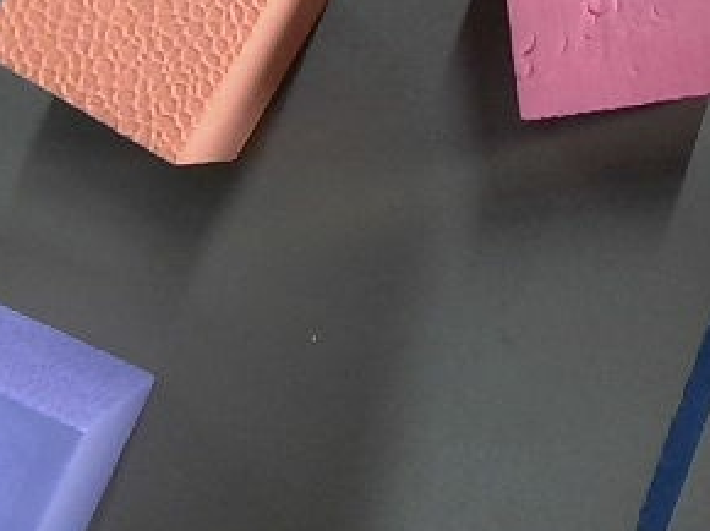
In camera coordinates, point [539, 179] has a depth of 341mm.
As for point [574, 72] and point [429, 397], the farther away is point [429, 397].
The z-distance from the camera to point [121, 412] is 346mm.
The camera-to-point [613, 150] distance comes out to 337mm.
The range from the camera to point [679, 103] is 332mm.
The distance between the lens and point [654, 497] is 349mm.
